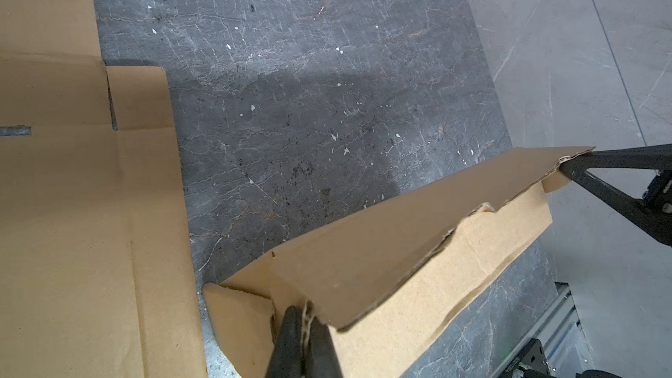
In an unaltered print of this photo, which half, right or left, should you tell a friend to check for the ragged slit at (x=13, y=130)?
Left
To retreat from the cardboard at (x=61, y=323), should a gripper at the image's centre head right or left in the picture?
Right
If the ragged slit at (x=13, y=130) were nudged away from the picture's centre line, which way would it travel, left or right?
Left
